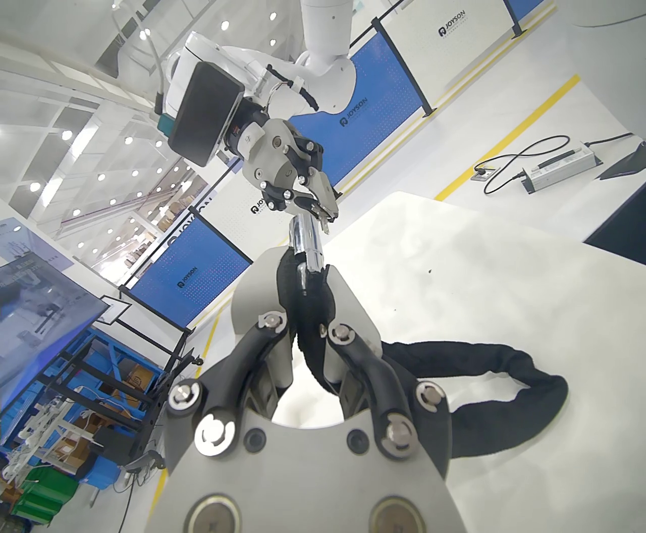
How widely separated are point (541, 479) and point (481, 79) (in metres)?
3.420

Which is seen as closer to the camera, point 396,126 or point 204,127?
point 204,127

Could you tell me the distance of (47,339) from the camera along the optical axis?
5.591 ft

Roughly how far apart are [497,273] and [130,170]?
6122 mm

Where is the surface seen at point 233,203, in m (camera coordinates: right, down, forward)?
(-0.946, -0.851, 3.035)

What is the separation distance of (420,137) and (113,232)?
5.281m

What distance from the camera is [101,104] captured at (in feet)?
10.921

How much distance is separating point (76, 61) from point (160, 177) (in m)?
2.357

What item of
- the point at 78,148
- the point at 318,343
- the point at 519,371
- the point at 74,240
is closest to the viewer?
the point at 318,343

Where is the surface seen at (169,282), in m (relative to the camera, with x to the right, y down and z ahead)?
(-1.949, 0.164, 3.346)

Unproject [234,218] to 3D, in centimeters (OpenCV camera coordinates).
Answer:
(-95.5, -68.1, 311.1)

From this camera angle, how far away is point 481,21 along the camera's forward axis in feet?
8.068

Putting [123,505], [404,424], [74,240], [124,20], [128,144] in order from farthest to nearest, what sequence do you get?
[128,144] → [74,240] → [124,20] → [123,505] → [404,424]

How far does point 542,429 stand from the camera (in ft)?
0.530

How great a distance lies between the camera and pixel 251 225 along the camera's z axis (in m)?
3.180

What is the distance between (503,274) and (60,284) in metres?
3.155

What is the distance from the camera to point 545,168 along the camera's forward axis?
0.993m

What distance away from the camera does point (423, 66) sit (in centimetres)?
264.1

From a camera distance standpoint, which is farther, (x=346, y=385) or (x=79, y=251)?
(x=79, y=251)

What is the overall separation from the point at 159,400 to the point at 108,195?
14.119 feet

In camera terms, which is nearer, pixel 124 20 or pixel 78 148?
pixel 124 20

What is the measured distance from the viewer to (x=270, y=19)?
4.086 meters

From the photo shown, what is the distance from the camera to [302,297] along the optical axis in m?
0.112
